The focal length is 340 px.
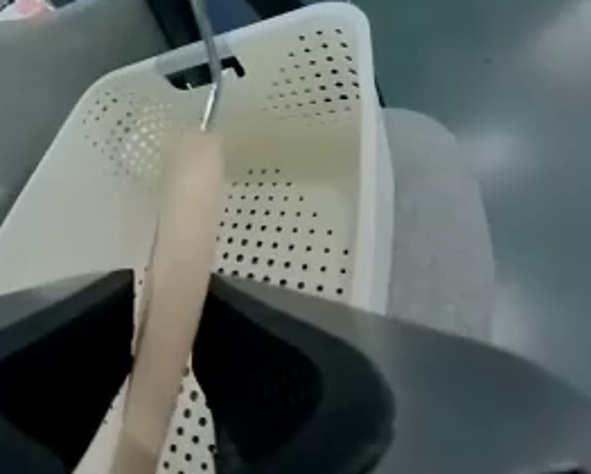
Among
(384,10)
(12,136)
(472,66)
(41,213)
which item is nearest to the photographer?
(41,213)

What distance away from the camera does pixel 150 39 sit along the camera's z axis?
0.862ft

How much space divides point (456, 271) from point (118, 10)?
1.120ft

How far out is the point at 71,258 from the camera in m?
0.254

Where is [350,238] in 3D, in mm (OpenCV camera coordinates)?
(40, 1, 265)

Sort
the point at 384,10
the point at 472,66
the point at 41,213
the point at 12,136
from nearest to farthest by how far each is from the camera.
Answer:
the point at 41,213, the point at 12,136, the point at 472,66, the point at 384,10

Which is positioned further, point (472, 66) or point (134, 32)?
point (472, 66)

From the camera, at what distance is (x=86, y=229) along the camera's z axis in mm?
264

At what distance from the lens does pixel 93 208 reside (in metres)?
0.266

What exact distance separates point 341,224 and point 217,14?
0.686 ft

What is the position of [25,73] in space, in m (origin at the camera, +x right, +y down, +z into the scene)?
(-0.258, -0.146, 0.233)

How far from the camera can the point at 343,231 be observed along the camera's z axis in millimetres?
268

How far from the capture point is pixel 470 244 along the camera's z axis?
24.9 centimetres

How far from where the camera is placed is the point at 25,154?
278mm

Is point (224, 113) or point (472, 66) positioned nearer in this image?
point (224, 113)

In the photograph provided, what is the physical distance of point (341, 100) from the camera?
220 millimetres

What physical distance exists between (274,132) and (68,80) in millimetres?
217

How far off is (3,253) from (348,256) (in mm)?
254

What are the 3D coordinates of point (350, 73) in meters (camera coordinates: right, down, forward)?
(0.038, -0.095, 0.197)

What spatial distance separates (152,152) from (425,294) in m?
0.252

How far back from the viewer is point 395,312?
245 millimetres

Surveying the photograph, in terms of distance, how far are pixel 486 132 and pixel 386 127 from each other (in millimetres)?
612

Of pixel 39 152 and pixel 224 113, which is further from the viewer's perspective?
pixel 39 152
